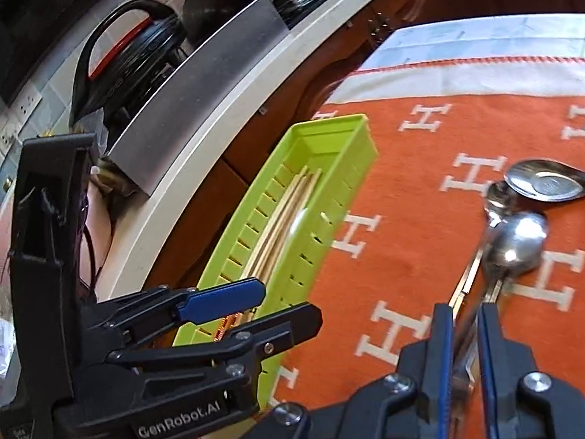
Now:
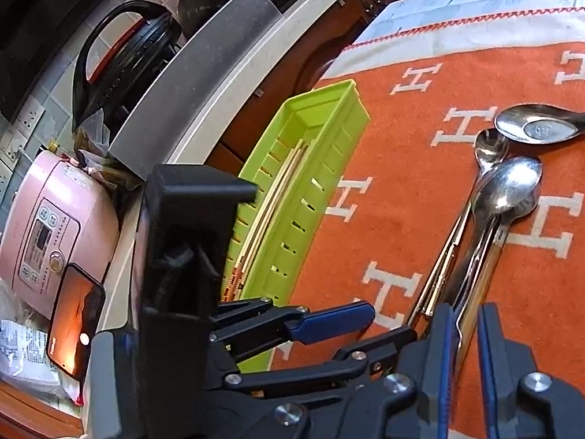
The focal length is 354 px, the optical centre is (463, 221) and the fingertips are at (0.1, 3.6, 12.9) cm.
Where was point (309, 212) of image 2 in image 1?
[317, 245]
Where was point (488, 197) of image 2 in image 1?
[497, 250]
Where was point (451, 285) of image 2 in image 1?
[461, 330]
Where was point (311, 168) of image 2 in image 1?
[321, 201]
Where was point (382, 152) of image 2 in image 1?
[391, 191]
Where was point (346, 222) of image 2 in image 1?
[354, 258]
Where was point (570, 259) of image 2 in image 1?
[570, 311]
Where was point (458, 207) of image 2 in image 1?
[467, 256]
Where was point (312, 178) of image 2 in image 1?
[321, 211]
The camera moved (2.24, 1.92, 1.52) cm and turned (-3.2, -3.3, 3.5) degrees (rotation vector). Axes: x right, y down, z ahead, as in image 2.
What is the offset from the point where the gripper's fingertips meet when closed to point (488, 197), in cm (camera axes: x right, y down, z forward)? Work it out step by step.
Match in image 1: (497, 250)
Lens distortion: small
Without the rotation = (497, 250) rotated by (3.2, 3.3, -3.5) degrees = (519, 228)
Parallax in x = 519 - 488 = 31 px
Pixels from centre = 519 - 463 = 56 px
Depth = (focal length · move right - pixels from centre · move ahead) / parallax = (354 · 2.24 - 56 · 1.52) / 31 = (792.96 - 85.12) / 31 = 707.84 / 31 = 22.8 cm
Right of the camera = (x - centre x) · depth / focal length = (488 - 463) · 22.8 / 354 = 1.6 cm
Down from the camera = (y - centre y) · depth / focal length = (197 - 221) · 22.8 / 354 = -1.5 cm
From the fingertips = (right, down, depth) - fingertips = (1.6, -1.5, 22.8) - (0.1, 3.6, 12.9) = (1.5, -5.1, 9.9) cm
Would the fingertips close on that exact spot? no
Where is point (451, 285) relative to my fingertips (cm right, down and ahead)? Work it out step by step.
Match in image 1: (461, 330)
Lens distortion: small
Without the rotation = (461, 330) rotated by (3.2, 3.3, -3.5) degrees = (487, 308)
Parallax in x = 487 - 451 = 36 px
Pixels from centre = 487 - 463 = 24 px
Depth = (focal length · move right - pixels from centre · move ahead) / parallax = (354 · 2.24 - 24 · 1.52) / 36 = (792.96 - 36.48) / 36 = 756.48 / 36 = 21.0 cm
Right of the camera = (x - centre x) · depth / focal length = (451 - 463) · 21.0 / 354 = -0.7 cm
Down from the camera = (y - centre y) · depth / focal length = (285 - 221) · 21.0 / 354 = 3.8 cm
From the fingertips = (right, down, depth) - fingertips = (-0.7, 3.8, 21.0) - (0.1, 3.6, 12.9) = (-0.8, 0.2, 8.1) cm
Would the fingertips close on that exact spot? no
